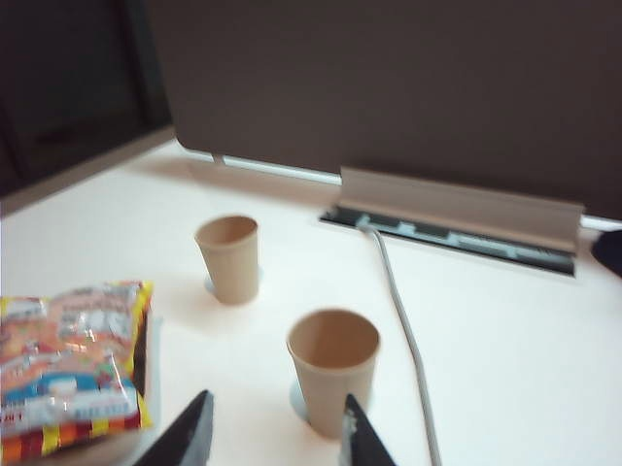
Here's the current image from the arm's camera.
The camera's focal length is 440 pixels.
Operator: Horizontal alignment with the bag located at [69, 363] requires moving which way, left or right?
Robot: left
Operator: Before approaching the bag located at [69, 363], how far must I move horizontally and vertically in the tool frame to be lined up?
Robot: left 0.185 m, down 0.184 m
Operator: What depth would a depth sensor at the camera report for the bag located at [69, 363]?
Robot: 0.342 m
